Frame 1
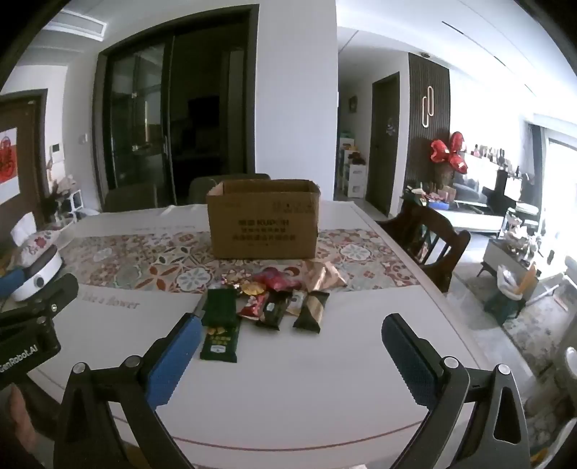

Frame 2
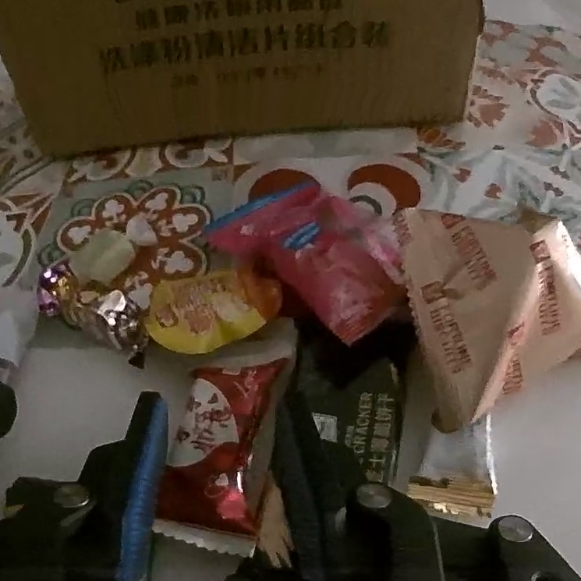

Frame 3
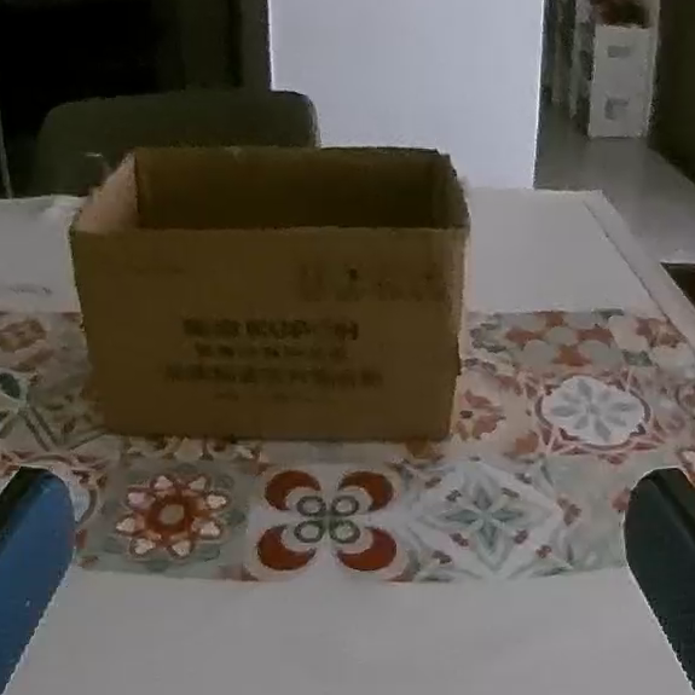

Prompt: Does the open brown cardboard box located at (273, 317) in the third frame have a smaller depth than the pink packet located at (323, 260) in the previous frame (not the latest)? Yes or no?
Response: no

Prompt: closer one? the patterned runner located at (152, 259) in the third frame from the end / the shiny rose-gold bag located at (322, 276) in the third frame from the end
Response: the shiny rose-gold bag

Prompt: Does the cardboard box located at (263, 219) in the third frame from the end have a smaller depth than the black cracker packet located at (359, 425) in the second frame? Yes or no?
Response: no

